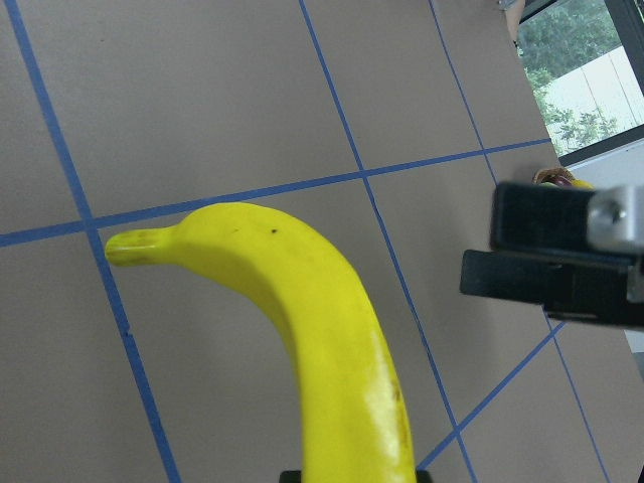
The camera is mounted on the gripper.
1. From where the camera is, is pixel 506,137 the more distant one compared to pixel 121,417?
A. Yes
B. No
A.
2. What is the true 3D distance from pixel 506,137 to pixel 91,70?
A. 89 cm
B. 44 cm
A.
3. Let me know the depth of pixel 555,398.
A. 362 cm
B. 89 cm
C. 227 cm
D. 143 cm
B.
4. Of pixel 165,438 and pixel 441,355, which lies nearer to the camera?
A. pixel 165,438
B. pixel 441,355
A.
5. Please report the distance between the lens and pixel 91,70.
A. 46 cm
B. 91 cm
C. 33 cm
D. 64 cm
A.
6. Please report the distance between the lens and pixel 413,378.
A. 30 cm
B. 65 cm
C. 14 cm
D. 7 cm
B.
